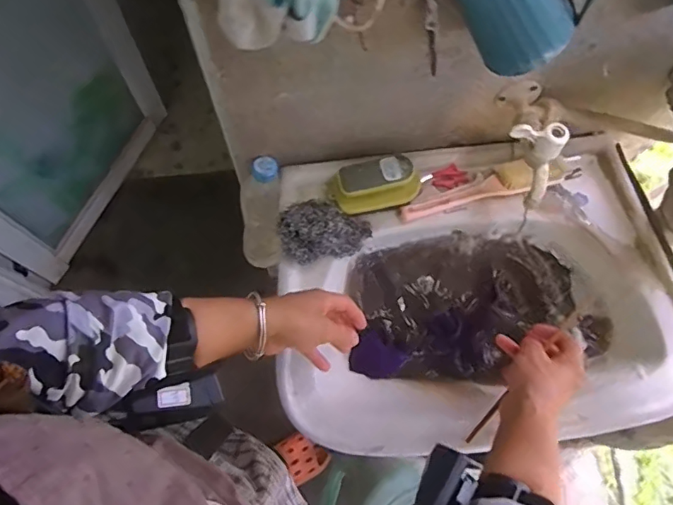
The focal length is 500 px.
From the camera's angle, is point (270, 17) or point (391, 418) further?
point (391, 418)

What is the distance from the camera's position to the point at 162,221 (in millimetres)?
1456

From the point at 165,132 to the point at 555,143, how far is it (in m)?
1.284

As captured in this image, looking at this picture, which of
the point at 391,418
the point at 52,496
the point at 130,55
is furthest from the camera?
the point at 130,55

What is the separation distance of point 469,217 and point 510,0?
324 mm

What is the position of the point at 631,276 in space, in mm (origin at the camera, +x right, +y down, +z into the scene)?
(367, 29, 654)

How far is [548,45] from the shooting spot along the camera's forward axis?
15.99 inches

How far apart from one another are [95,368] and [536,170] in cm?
46.3

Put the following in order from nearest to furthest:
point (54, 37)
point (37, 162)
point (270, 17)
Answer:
1. point (270, 17)
2. point (54, 37)
3. point (37, 162)

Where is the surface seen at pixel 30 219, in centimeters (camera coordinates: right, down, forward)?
(-72.9, -7.8, 115.5)

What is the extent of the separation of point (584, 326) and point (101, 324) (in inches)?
22.60

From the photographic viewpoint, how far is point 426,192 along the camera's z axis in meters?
0.670

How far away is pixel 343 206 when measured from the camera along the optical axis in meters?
0.624

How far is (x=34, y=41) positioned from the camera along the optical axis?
89.9 cm

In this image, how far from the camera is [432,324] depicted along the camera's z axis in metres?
0.667

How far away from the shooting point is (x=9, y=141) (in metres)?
0.993

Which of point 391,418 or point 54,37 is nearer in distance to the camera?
point 391,418

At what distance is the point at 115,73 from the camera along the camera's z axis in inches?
47.12

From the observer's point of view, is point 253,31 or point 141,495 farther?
point 253,31

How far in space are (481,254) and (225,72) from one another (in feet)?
1.312

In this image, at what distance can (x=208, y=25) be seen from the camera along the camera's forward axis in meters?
0.431

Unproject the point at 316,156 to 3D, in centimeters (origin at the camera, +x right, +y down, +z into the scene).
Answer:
(-2.7, -12.5, 65.6)

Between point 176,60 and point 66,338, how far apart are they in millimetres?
1411
